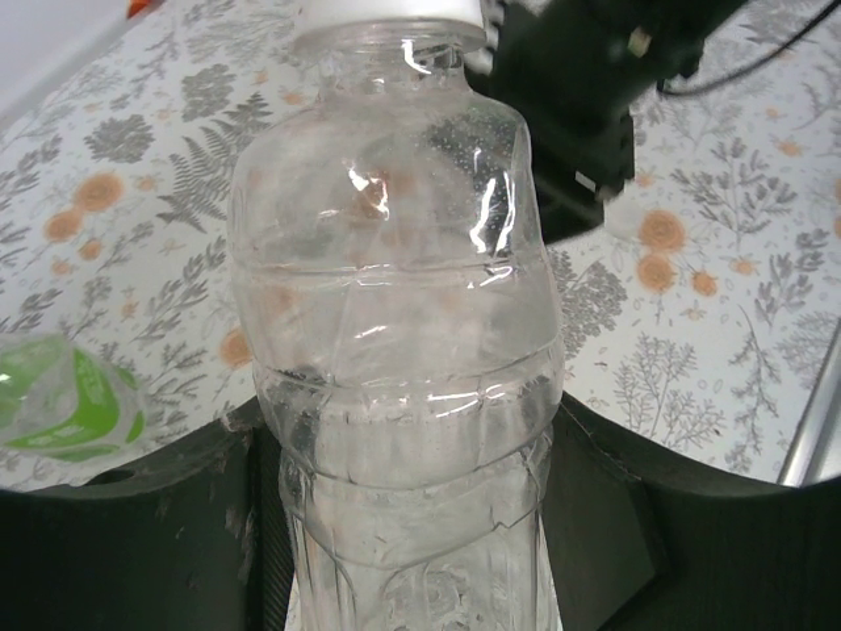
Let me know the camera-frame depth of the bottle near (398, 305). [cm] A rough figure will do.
Roughly 7 cm.

